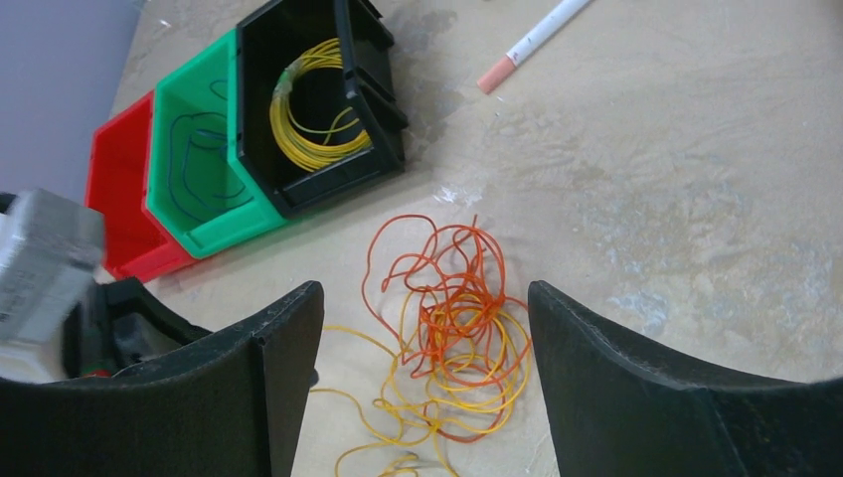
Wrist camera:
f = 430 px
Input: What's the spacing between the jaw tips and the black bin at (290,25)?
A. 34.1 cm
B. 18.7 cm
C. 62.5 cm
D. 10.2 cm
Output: A
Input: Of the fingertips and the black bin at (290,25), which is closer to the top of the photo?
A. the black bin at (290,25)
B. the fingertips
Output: A
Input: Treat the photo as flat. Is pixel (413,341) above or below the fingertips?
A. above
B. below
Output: B
